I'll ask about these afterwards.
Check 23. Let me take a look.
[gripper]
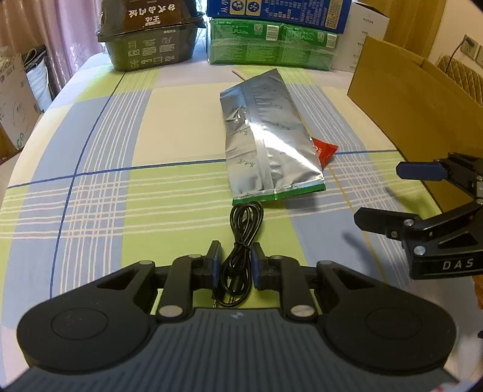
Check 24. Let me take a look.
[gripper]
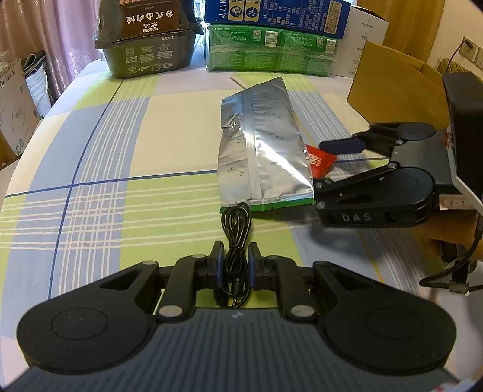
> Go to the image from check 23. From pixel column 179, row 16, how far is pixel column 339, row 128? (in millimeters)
321
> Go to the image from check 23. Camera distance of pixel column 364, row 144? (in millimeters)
274
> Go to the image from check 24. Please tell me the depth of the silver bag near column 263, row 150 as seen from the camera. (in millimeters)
192
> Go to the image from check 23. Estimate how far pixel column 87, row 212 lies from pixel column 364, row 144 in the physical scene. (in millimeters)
345
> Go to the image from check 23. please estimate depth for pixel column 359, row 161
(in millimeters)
251
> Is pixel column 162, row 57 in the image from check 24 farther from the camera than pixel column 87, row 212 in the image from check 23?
Yep
